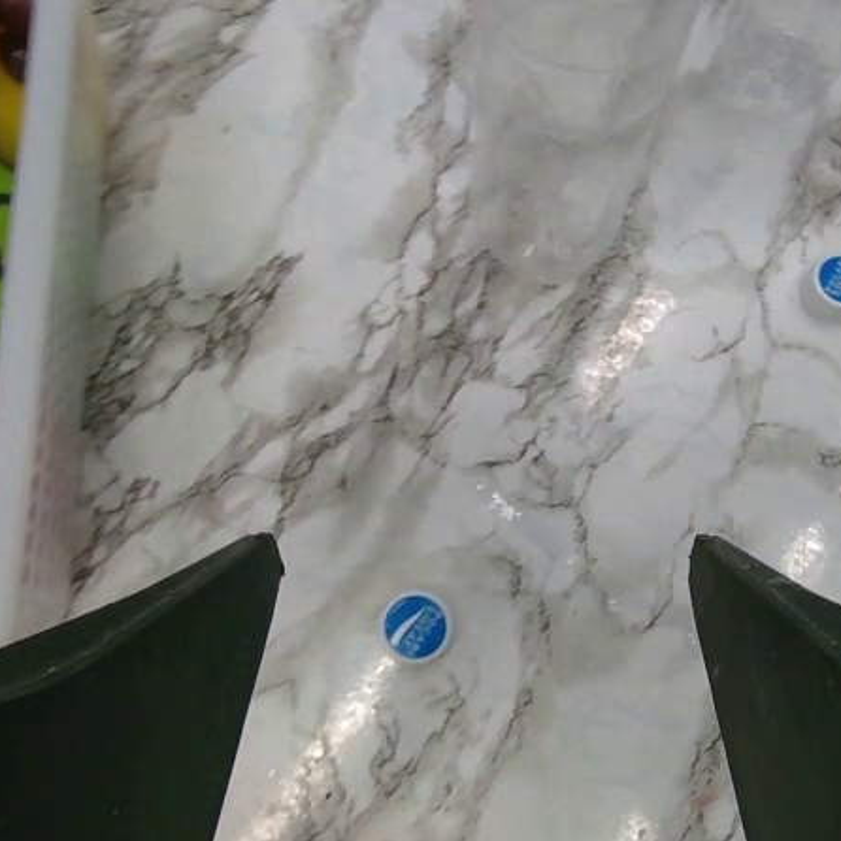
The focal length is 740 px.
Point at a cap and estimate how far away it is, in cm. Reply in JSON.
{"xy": [836, 291], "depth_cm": 33.6}
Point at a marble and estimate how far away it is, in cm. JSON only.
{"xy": [325, 376], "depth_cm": 33.2}
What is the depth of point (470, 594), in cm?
30.9
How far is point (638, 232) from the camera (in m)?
0.358
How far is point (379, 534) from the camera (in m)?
0.314
